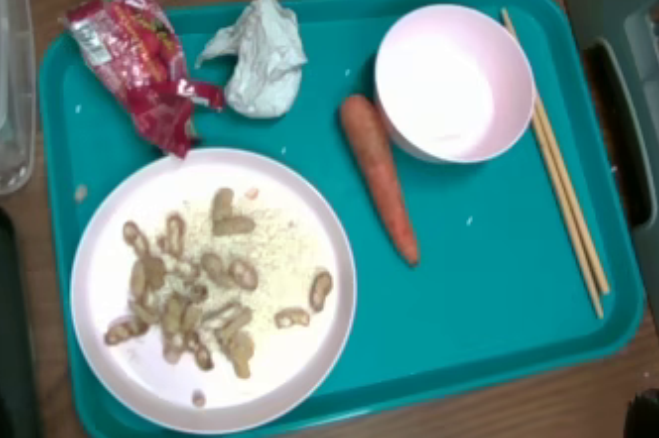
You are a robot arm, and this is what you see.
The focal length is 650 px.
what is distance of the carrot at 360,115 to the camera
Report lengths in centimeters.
About 46.0 cm.
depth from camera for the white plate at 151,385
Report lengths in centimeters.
About 42.0 cm.
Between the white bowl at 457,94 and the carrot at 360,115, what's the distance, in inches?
About 3.4 in.
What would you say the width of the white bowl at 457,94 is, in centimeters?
About 11.7 cm.
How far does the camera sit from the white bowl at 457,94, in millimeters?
About 495 mm.
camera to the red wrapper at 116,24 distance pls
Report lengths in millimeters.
About 438 mm.
